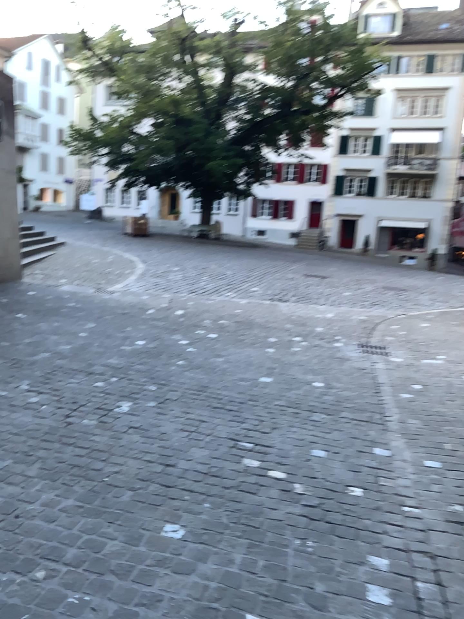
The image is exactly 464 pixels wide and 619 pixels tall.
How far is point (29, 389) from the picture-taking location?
3879 millimetres

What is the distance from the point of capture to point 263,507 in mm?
2561

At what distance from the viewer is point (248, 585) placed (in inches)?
77.7

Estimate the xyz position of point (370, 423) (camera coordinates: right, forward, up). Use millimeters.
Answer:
(1028, 3852, -892)

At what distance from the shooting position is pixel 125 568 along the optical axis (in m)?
2.02

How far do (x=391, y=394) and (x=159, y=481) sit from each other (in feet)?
8.48

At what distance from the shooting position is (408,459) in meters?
3.29

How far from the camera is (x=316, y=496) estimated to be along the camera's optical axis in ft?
8.95

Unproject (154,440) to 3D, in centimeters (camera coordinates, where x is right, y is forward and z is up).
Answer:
(-47, 319, -84)

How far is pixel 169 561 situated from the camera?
2088 mm

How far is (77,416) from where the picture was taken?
345 centimetres

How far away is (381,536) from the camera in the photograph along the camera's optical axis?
7.95 ft

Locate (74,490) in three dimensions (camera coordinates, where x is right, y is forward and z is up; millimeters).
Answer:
(-762, 2535, -917)

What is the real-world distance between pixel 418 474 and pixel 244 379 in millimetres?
1767

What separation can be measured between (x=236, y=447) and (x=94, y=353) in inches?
84.3

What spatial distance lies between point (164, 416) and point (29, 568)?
1.67 meters

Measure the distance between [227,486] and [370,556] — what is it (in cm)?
79
